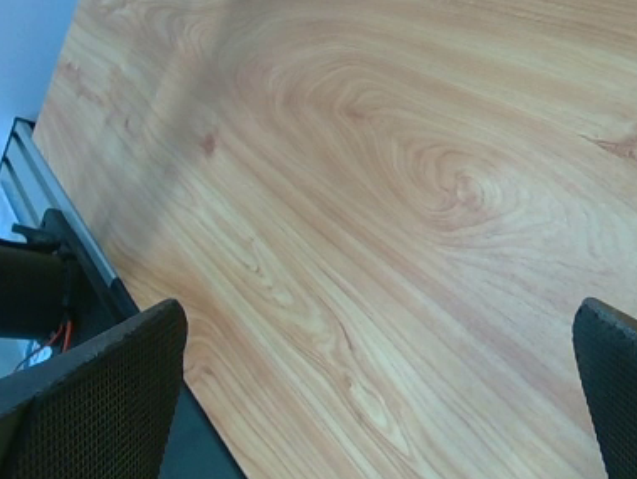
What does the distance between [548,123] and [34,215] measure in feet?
1.722

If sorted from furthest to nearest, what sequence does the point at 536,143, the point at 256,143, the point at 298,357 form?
the point at 256,143 > the point at 298,357 > the point at 536,143

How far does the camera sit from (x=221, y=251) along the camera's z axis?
0.360 m

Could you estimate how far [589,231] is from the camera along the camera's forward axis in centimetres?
19.3

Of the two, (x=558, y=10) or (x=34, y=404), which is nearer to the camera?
(x=34, y=404)

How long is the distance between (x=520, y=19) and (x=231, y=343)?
0.207 meters

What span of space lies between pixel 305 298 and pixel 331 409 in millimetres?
52

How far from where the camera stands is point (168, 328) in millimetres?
144

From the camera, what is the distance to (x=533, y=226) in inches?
8.23

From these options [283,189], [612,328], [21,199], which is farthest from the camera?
[21,199]

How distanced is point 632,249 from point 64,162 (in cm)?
51.7

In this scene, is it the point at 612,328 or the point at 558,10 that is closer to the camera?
the point at 612,328

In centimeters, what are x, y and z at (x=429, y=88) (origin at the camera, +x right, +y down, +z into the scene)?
(4.5, -6.1, 25.7)

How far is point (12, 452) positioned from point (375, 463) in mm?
180

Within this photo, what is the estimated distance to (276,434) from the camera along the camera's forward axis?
0.295 meters

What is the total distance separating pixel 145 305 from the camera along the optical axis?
41.9 centimetres

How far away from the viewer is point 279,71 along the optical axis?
1.135ft

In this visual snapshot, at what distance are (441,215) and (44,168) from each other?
0.493m

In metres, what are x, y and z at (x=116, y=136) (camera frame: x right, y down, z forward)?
(-0.150, -0.077, 0.505)

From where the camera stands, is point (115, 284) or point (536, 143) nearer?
point (536, 143)

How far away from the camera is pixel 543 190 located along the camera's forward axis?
20.8cm

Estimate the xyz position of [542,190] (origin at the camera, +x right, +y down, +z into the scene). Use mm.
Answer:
(74, -16, 208)

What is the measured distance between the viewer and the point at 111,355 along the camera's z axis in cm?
11.7
